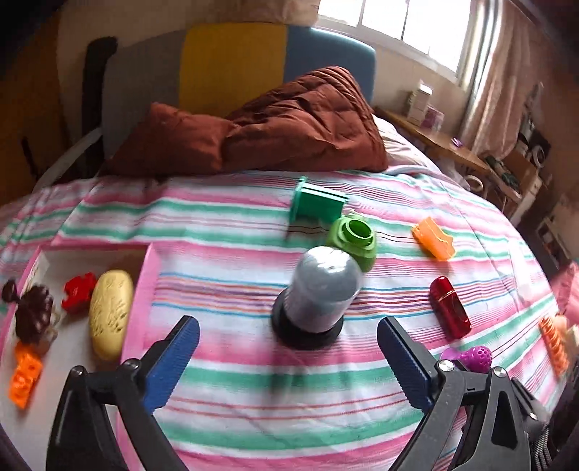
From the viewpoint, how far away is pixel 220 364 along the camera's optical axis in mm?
140

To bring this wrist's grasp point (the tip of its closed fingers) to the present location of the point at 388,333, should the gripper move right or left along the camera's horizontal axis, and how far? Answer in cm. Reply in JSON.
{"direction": "right", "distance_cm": 5.0}

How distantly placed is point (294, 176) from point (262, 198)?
0.08 metres

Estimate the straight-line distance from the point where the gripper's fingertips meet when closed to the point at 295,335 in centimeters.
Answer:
3.9

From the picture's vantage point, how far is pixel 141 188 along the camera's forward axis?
26.6 cm

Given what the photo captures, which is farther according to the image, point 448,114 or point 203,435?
point 448,114

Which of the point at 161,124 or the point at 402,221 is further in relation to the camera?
the point at 402,221

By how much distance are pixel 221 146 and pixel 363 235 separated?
0.23m

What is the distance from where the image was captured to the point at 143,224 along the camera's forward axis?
0.21m

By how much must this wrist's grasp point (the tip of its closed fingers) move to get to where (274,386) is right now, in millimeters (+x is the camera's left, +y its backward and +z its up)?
(9, -5, -58)

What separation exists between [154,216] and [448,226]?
0.43 m

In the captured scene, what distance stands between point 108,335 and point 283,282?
0.15m

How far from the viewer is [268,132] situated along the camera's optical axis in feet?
0.93

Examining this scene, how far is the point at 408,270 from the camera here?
22.9 centimetres

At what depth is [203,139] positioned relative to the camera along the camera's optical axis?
26.3 cm

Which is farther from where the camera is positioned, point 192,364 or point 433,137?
point 433,137

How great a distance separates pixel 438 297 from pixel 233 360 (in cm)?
21.0

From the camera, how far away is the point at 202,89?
59.4 cm

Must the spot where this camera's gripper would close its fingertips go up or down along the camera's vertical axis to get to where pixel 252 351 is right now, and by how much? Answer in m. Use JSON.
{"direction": "down", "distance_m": 0.038}

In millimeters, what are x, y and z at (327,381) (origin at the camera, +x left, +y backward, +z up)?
(-29, -142, -94)

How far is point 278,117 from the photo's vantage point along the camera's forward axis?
0.31m

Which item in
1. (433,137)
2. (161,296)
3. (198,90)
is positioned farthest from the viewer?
(433,137)

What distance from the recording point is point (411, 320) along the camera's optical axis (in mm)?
187

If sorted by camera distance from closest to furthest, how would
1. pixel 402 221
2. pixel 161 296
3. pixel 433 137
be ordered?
pixel 161 296, pixel 402 221, pixel 433 137

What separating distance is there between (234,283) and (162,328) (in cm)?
7.3

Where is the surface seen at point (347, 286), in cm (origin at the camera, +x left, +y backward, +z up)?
(-3.6, -12.8, -2.0)

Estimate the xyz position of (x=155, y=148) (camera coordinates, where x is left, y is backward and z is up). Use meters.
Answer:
(0.181, -0.241, 0.144)
